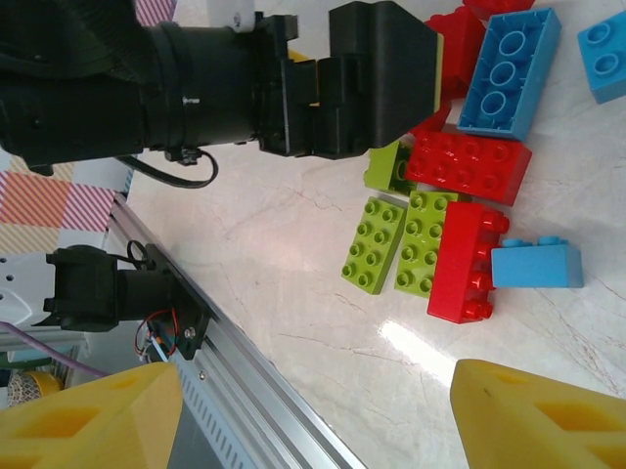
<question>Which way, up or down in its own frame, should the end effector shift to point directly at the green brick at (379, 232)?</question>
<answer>down</answer>
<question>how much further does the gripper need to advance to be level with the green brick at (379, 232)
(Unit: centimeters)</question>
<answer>16.8 cm</answer>
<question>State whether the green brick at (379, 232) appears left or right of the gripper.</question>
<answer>right</answer>
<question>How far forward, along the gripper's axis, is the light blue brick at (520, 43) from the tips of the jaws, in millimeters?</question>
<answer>162 mm</answer>
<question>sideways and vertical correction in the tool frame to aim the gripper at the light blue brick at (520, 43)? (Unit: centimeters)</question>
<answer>11.2 cm to the right; 7.5 cm up</answer>
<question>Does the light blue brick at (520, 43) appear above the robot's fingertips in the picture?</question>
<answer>yes</answer>
